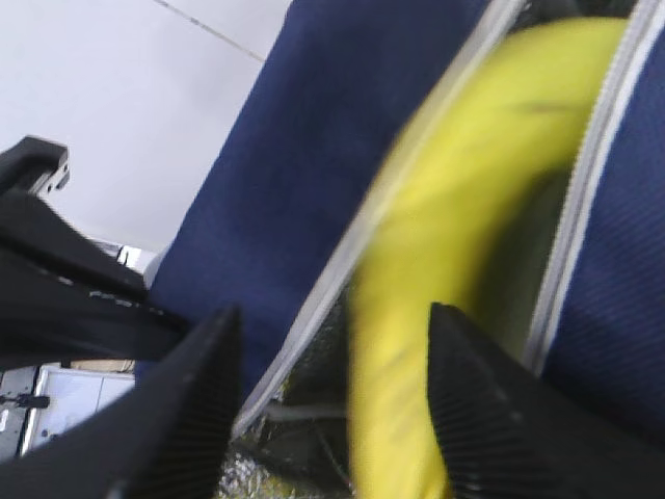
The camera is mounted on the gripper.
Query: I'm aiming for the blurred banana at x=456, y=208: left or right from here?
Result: right
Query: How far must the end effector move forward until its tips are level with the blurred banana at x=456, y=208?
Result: ~21mm
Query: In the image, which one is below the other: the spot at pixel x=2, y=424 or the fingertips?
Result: the spot at pixel x=2, y=424
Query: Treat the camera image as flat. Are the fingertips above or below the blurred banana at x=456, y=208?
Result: below
